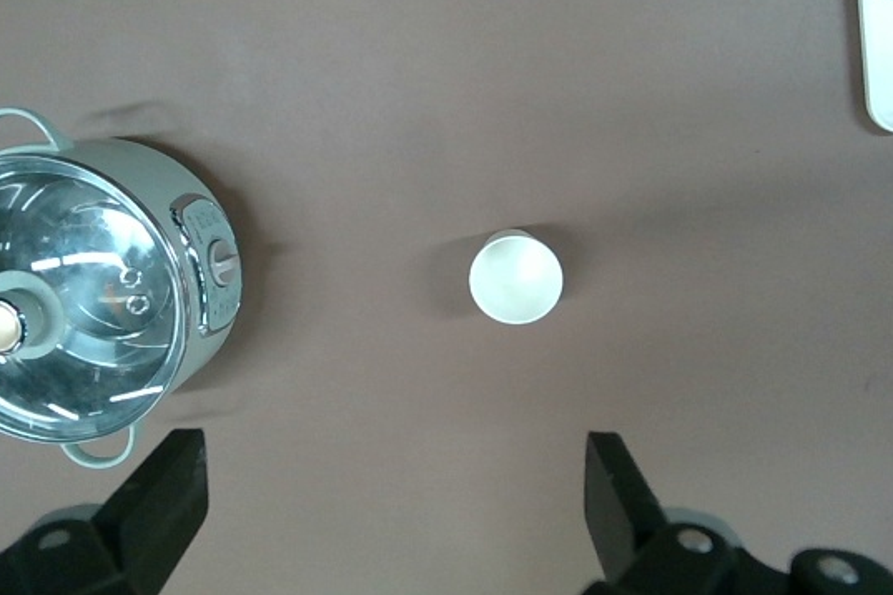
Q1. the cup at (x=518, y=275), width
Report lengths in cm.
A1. 7.7 centimetres

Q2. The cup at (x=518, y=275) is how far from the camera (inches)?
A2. 21.2 inches

